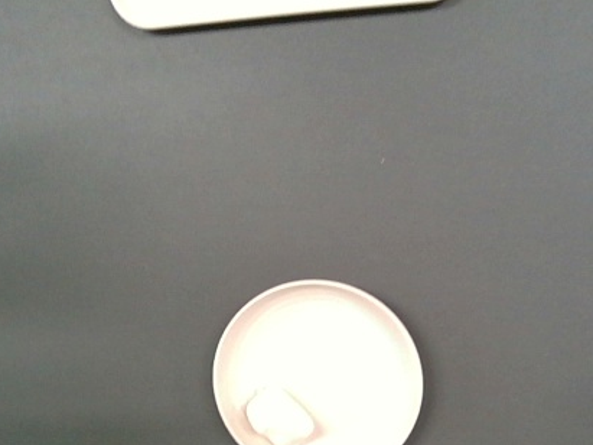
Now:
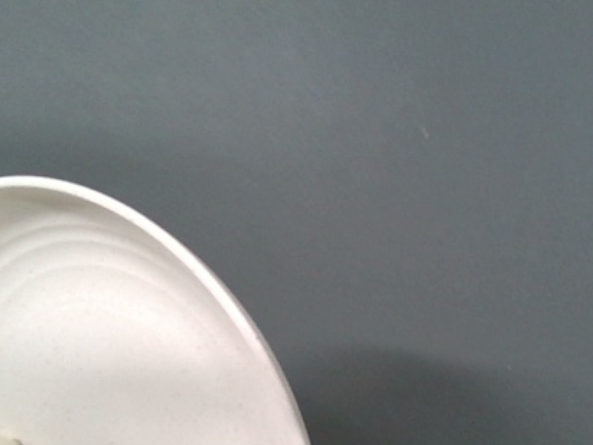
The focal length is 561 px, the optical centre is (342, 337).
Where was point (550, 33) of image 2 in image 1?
[452, 87]
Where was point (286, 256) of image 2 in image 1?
[307, 261]
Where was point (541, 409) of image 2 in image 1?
[494, 324]
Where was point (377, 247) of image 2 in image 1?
[368, 242]
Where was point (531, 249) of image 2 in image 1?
[467, 224]
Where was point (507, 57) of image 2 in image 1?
[428, 105]
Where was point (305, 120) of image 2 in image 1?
[302, 168]
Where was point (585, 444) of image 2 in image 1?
[525, 339]
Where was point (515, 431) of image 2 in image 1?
[481, 341]
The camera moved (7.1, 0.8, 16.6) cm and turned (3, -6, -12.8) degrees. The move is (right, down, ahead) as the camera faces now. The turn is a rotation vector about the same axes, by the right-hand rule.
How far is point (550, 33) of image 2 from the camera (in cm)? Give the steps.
In image 1: (452, 87)
Lens distortion: small
Corrected for the turn = (452, 87) rotated by (-3, 6, 12.8) degrees = (562, 151)
Disparity in y = 151 - 33 = 118 px
Pixels from centre = 151 - 337 = -186 px
Depth = (focal length · move down - pixels from centre · move ahead) / disparity = (561 · 0.8 - (-186) · 16.6) / 118 = (448.8 - (-3087.6)) / 118 = 3536.4 / 118 = 30.0 cm
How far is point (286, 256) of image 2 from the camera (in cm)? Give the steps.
In image 1: (307, 261)
Lens distortion: small
Corrected for the turn = (307, 261) rotated by (-3, 6, 12.8) degrees = (380, 291)
Disparity in x = 380 - 286 = 94 px
Pixels from centre = 380 - 342 = 38 px
Depth = (focal length · move right - pixels from centre · move ahead) / disparity = (561 · 7.1 - 38 · 16.6) / 94 = (3983.1 - 630.8) / 94 = 3352.3 / 94 = 35.7 cm
